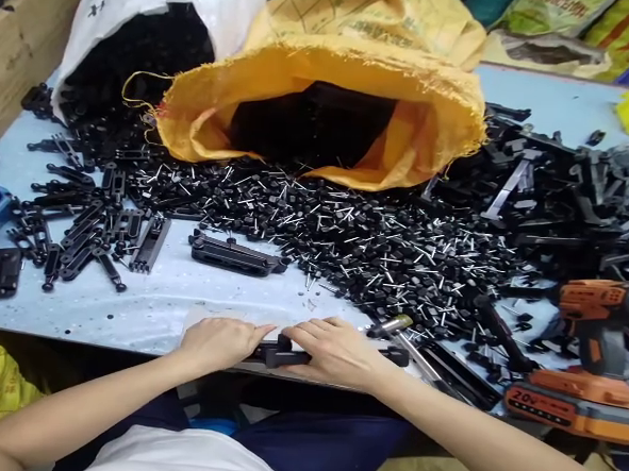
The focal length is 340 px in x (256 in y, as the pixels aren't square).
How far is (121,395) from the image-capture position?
0.869ft

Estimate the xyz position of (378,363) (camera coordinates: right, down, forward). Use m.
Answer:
(0.066, 0.180, 0.361)

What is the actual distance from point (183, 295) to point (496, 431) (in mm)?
410

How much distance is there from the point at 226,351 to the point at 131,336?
17.4 cm

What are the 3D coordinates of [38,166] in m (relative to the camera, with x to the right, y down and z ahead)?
(-0.512, -0.180, 0.560)

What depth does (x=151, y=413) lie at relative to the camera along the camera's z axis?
43.0cm

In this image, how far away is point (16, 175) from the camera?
532mm

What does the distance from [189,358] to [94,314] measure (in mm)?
204

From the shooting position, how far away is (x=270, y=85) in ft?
1.888

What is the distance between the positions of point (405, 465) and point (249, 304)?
1.971 feet

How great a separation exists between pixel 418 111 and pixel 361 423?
601 mm

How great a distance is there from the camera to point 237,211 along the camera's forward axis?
1.884 feet

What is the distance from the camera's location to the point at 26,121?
62.4cm

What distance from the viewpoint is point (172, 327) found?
1.441ft

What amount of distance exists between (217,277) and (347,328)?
23.4 cm

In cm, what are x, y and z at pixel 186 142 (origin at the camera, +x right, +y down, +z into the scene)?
(-21.5, -20.4, 56.9)

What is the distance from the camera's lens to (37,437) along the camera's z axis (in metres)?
0.210

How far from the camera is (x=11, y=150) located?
1.851 ft
